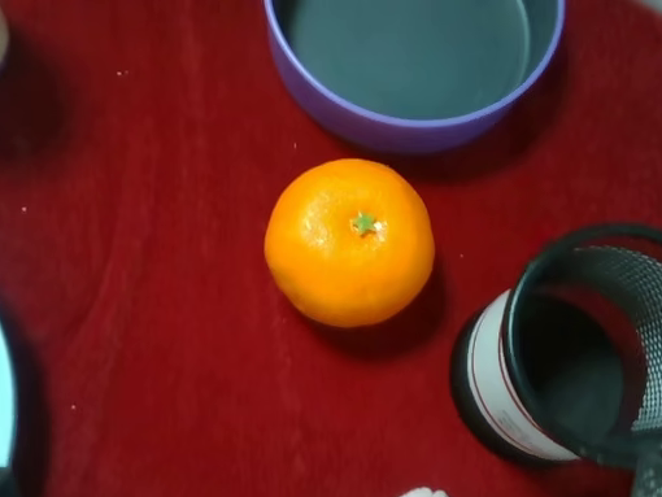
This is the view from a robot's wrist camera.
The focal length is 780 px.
1. Please tell me the depth of the orange seen at (348, 245) as seen from the camera. A rough figure will do.
approx. 33cm
2. Looking at the picture, what's the actual width of the orange seen at (348, 245)? A rough figure will do.
approx. 7cm
